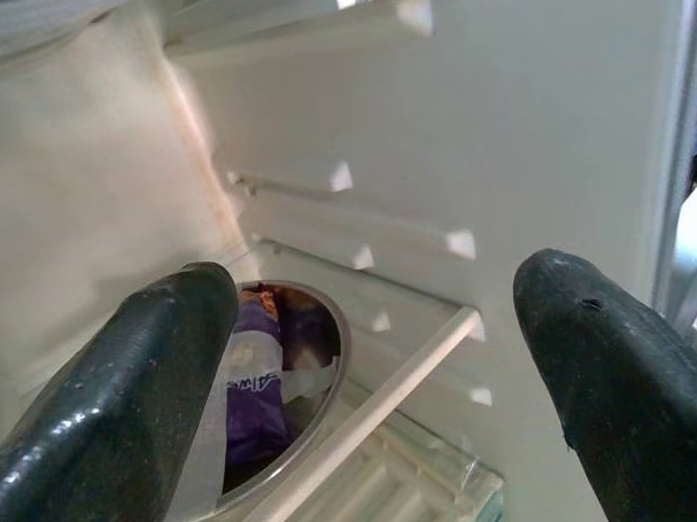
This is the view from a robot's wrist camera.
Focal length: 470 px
Q: whats closer to the camera the point at column 671, row 202 or the round metal-rimmed dish at column 306, row 387
Answer in JSON.
A: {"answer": "point at column 671, row 202"}
Q: Quick one: depth of the purple packet at column 256, row 387? Give it in centimeters. Answer in JSON.
A: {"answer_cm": 23.7}
Q: How much more distant than the point at column 37, row 148 is the point at column 380, row 444? Give it in centimeters. Answer in JSON.
A: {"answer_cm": 6.3}
Q: Camera distance of the point at column 182, row 456? Give it in centimeters. Answer in JSON.
A: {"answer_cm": 7.7}
Q: Which is at less depth: the point at column 483, row 244 or the point at column 163, row 265? Answer in JSON.
A: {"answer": "point at column 483, row 244"}
